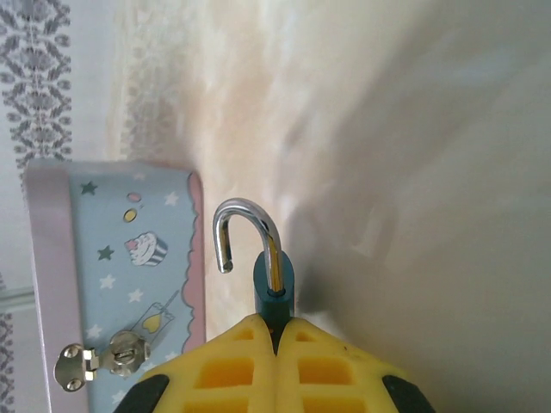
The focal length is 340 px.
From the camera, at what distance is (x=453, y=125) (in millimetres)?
65

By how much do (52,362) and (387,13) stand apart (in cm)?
18.0

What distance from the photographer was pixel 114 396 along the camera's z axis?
16.4 centimetres

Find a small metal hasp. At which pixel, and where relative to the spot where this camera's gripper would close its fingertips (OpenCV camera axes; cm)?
(95,362), offset (-8.3, 3.5, 6.1)

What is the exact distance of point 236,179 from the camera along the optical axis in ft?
0.466

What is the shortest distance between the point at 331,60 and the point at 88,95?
17.47 inches

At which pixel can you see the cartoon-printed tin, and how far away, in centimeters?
[121,259], 15.6 centimeters

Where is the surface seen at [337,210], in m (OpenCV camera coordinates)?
(0.017, 0.000, 0.093)

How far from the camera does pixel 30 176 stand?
0.447 ft

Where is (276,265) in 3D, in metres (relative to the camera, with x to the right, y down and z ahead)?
(0.000, 0.015, 0.090)

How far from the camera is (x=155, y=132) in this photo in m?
0.239

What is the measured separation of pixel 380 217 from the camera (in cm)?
8.1

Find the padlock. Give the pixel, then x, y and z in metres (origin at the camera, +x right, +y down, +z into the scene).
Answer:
[274,288], at (0.000, 0.021, 0.091)

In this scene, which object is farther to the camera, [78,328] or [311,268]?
[78,328]

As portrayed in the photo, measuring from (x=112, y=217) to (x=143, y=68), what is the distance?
154 millimetres

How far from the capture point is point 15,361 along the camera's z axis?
72.8 centimetres

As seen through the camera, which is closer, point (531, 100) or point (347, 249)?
point (531, 100)

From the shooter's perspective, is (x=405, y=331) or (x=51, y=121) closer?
(x=405, y=331)

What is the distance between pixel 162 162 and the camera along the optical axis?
231 mm

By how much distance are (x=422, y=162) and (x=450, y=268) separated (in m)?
0.022
